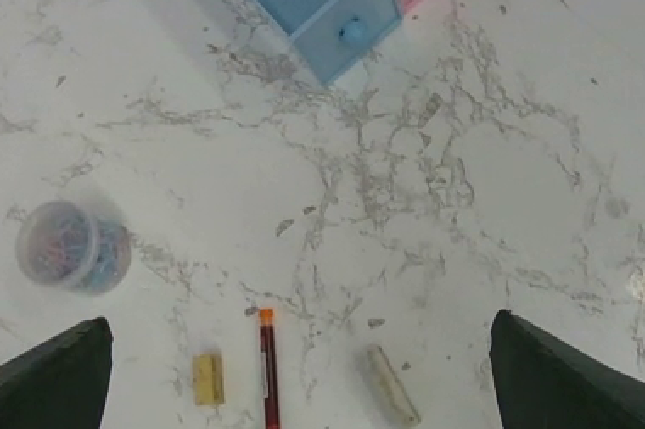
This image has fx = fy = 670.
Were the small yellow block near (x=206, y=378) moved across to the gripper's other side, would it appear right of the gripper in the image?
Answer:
Yes.
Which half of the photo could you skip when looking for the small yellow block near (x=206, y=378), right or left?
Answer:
Right.
